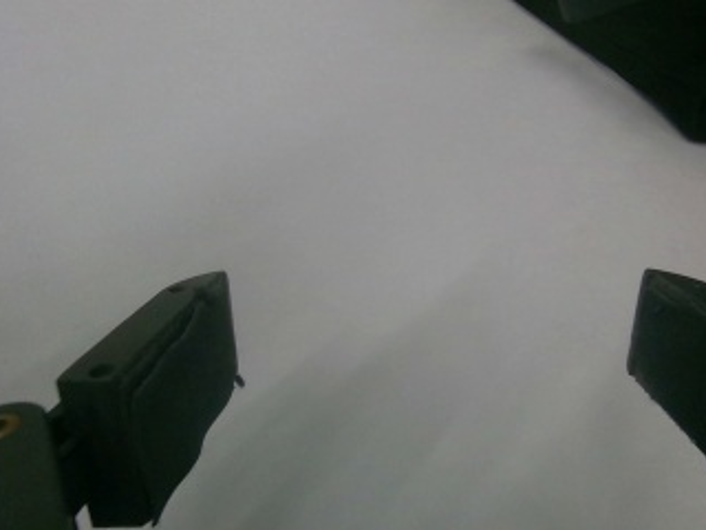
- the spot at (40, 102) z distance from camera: 185 mm
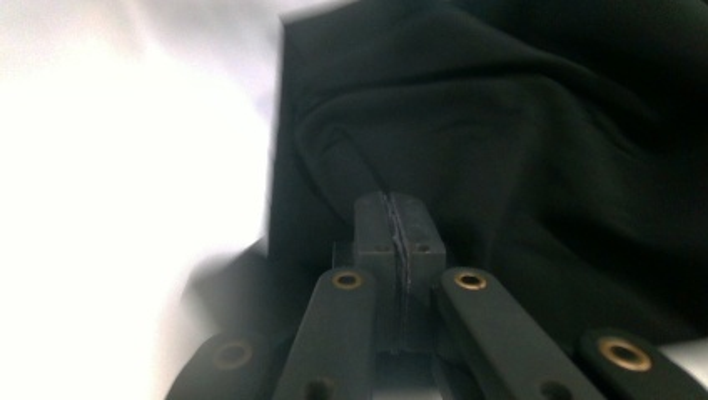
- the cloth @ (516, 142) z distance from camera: 126 mm
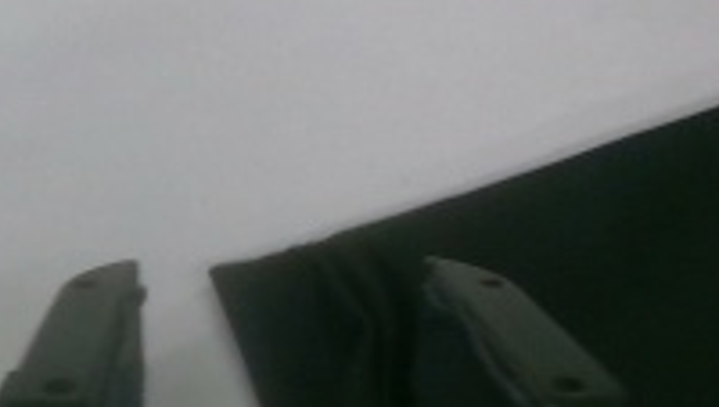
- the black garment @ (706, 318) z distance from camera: 152 mm
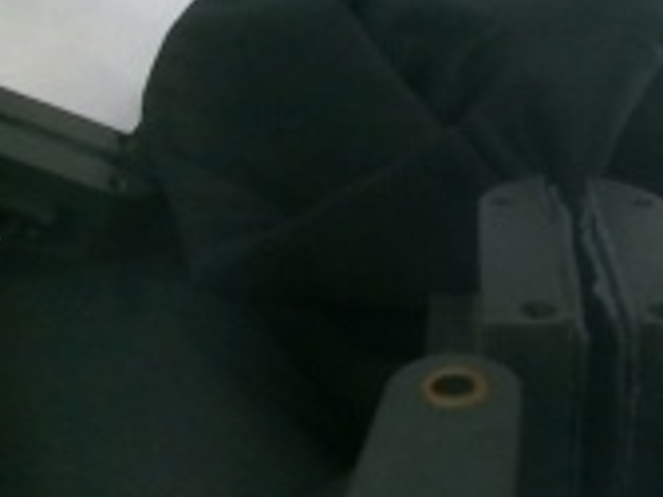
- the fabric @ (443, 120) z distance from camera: 181 mm
